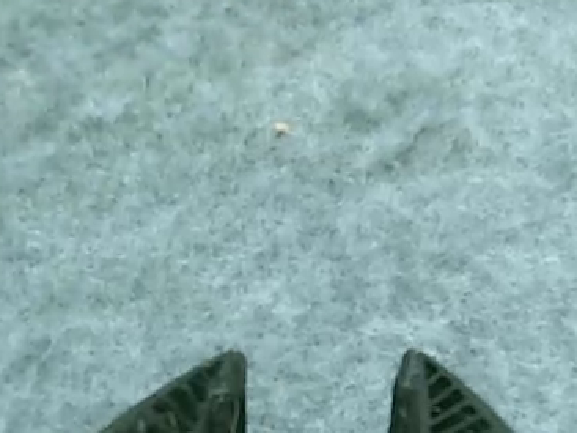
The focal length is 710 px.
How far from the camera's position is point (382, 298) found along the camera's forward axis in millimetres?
157

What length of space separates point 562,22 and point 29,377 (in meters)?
0.15

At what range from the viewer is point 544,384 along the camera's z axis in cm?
15.3

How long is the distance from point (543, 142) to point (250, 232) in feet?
0.23

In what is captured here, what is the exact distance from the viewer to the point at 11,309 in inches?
6.18

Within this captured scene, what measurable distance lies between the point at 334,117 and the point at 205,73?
1.27 inches

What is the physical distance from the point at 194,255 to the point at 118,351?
2.7 cm

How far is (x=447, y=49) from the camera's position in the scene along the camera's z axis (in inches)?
6.72

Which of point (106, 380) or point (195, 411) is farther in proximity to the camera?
point (106, 380)

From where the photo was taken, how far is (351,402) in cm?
15.4

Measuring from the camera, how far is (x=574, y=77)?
0.17m

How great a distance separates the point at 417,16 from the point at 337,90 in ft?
0.09

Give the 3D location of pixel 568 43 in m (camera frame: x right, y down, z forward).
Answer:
(0.067, -0.041, 0.171)

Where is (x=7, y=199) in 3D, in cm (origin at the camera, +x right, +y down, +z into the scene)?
(-6.4, -0.4, 16.2)

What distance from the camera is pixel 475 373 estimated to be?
154 millimetres

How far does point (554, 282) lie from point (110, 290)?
9.9cm

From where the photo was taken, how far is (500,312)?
156 mm

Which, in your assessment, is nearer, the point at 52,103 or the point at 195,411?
the point at 195,411

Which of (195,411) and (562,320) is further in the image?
(562,320)

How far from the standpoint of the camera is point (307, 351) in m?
0.15

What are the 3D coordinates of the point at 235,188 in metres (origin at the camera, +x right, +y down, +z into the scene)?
(-0.012, -0.006, 0.162)
